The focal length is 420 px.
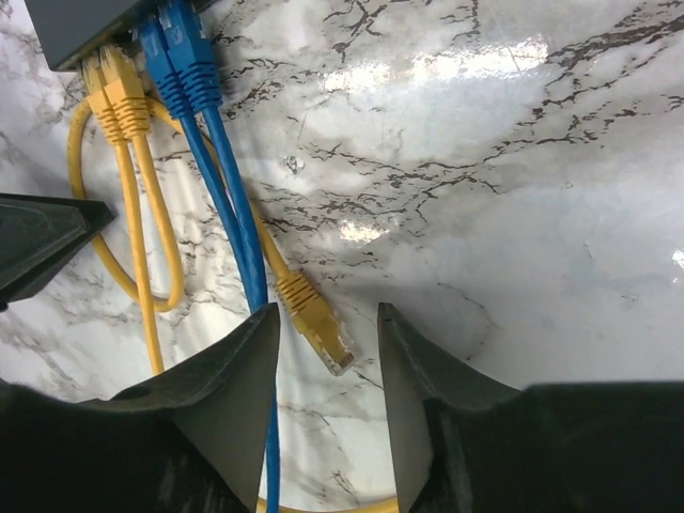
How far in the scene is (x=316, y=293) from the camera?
0.535ft

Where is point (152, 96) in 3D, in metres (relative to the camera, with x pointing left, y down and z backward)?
(0.082, -0.069, -0.176)

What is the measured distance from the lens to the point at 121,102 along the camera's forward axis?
16.6cm

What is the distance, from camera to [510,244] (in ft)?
0.391

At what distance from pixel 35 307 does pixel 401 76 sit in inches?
14.87

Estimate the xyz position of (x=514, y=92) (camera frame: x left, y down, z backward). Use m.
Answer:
(-0.043, -0.042, -0.106)

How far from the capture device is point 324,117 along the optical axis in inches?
5.44

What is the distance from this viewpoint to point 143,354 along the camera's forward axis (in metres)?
0.271

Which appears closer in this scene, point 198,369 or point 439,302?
point 198,369

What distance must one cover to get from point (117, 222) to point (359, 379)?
0.535 feet

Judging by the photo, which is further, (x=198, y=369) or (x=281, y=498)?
(x=281, y=498)

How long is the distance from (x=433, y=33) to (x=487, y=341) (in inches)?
3.62

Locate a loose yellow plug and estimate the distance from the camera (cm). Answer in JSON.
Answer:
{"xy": [317, 323], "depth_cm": 15.9}

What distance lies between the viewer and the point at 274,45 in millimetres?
139

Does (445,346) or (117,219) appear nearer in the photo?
(445,346)

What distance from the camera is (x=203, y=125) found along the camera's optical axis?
16.7cm

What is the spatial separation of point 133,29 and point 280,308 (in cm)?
11.9

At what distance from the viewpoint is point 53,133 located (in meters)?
0.237
